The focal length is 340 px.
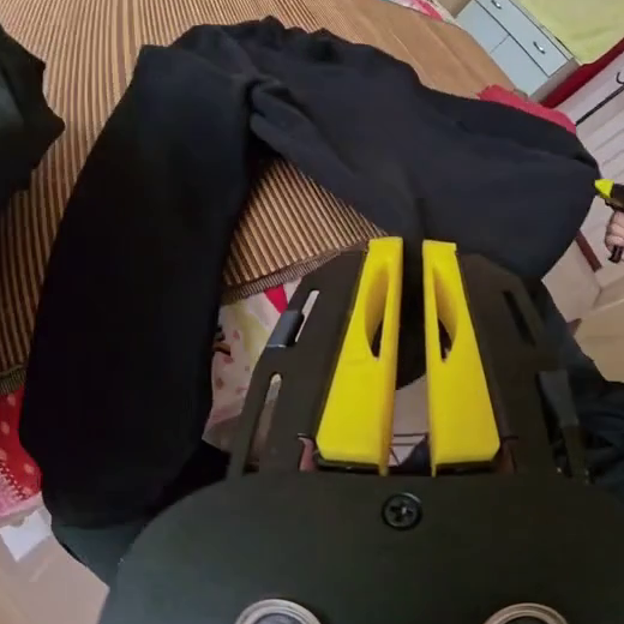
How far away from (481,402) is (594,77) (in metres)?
2.947

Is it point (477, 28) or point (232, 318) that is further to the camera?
point (477, 28)

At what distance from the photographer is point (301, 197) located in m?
0.365

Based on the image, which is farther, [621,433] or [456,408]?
[621,433]

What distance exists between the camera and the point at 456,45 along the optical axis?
0.926 meters

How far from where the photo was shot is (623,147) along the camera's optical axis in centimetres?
156.2

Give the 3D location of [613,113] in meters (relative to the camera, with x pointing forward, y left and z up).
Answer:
(1.494, -2.159, 1.433)

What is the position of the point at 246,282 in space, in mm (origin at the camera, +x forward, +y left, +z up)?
(313, 60, 25)

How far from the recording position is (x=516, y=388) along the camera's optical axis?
6.7cm

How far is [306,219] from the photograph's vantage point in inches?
14.19

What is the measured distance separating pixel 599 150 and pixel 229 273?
9.439ft

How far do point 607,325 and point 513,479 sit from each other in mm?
1959

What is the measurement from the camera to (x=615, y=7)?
3.096ft

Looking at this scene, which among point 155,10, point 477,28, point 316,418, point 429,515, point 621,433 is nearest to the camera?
point 429,515

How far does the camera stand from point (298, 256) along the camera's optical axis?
0.343 meters

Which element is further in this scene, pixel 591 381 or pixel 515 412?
pixel 591 381

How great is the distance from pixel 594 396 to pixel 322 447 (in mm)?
476

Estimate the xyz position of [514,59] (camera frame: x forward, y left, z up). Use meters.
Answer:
(1.579, -1.290, 1.724)

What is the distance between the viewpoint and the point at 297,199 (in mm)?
363

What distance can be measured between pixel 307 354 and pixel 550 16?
9.307ft

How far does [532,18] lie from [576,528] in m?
2.749

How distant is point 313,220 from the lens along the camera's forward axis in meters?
0.362

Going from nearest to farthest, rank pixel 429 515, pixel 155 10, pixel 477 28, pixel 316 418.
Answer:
pixel 429 515
pixel 316 418
pixel 155 10
pixel 477 28
